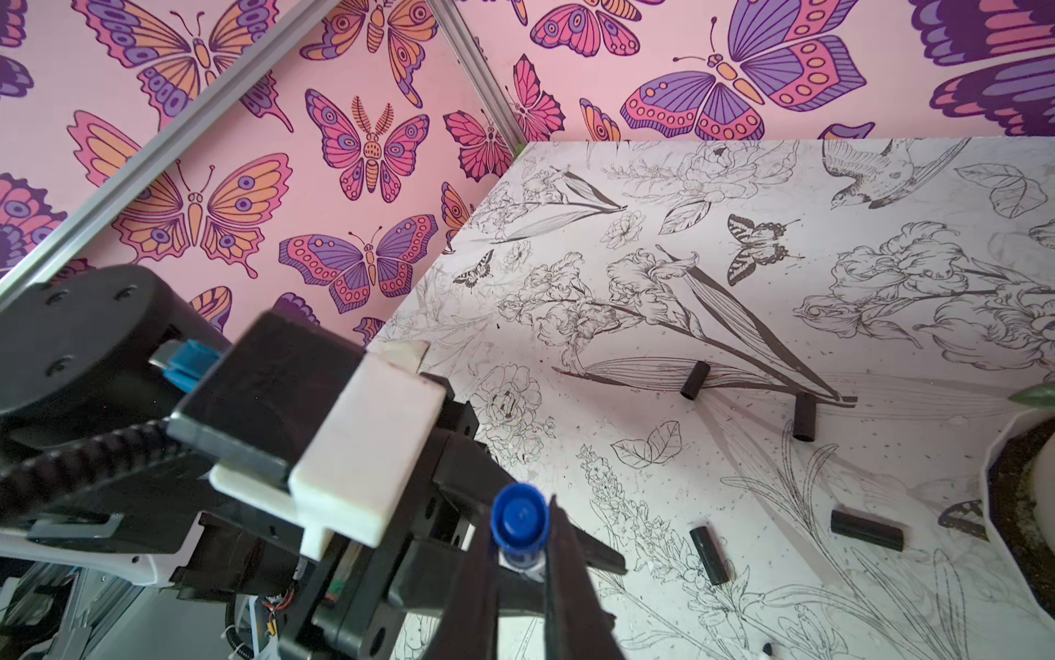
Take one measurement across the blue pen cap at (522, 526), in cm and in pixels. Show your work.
Physical size ≈ 1.3 cm
Edge pixels: (490, 526), (549, 526)
Apparent size = 549 - 490 = 59 px
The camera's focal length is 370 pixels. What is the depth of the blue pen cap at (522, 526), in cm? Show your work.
Depth = focal length * physical size / apparent size = 370 * 1.3 / 59 = 8.2 cm
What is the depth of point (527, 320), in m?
0.518
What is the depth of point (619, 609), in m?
0.293
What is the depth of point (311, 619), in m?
0.118
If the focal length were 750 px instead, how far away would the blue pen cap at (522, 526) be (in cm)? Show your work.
Depth = focal length * physical size / apparent size = 750 * 1.3 / 59 = 16.5 cm
